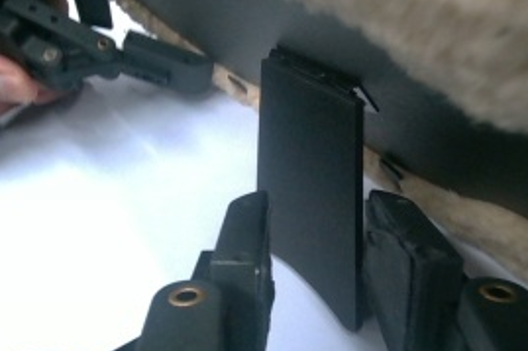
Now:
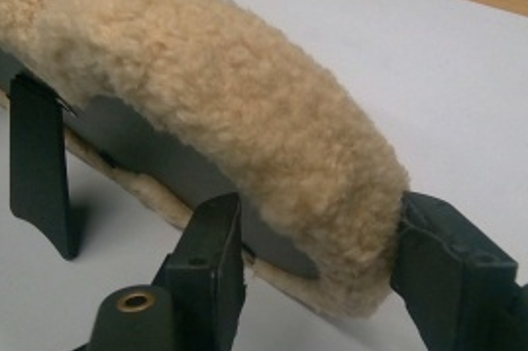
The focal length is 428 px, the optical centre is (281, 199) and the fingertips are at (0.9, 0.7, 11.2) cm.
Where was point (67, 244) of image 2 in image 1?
[355, 309]
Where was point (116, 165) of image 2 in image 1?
[409, 173]
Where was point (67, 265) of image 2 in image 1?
[348, 339]
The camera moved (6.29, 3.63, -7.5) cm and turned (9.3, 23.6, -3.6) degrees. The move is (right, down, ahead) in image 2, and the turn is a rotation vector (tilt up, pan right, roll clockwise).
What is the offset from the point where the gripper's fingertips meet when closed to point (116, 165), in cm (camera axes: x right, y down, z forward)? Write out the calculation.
In image 1: (409, 173)
Lens distortion: small
With the camera's turn undone = (409, 173) rotated by (-9.3, -23.6, 3.6) degrees = (228, 246)
Parallax in x = 228 - 116 = 112 px
Pixels from centre = 228 - 281 = -53 px
Depth = (focal length * move right - pixels from centre * move ahead) / parallax = (428 * 6.29 - (-53) * (-7.5)) / 112 = (2692.12 - 397.5) / 112 = 2294.62 / 112 = 20.5 cm
Right of the camera = (x - centre x) * depth / focal length = (116 - 281) * 20.5 / 428 = -7.9 cm
Down from the camera = (y - centre y) * depth / focal length = (165 - 199) * 20.5 / 428 = -1.6 cm
Offset = (right, down, depth) - fingertips = (-7.9, -1.6, 20.5) - (0.9, 0.7, 11.2) = (-8.8, -2.3, 9.3) cm
Is that point where the fingertips would close? no
